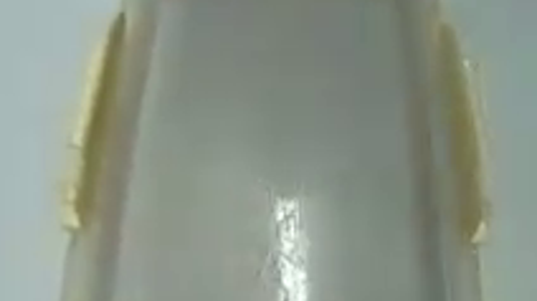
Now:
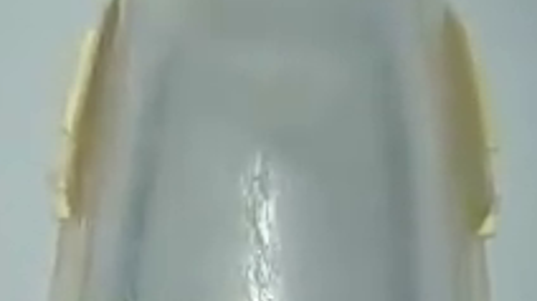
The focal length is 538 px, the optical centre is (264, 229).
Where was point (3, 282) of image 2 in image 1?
out of view
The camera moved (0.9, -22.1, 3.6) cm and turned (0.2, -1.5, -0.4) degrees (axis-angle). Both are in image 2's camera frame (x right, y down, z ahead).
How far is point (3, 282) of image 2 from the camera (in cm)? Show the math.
In image 1: out of view, so can't triangulate
Depth: about 19.6 cm
